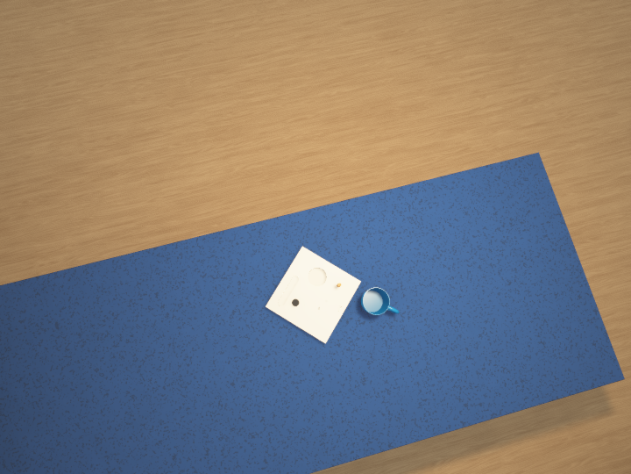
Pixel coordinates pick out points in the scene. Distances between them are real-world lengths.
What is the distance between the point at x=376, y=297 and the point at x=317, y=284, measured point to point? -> 6.9 in.
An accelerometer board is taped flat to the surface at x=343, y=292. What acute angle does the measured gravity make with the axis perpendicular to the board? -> 0°.
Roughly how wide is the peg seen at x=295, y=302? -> 0.8 in.
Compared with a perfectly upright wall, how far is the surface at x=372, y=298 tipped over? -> 90°.
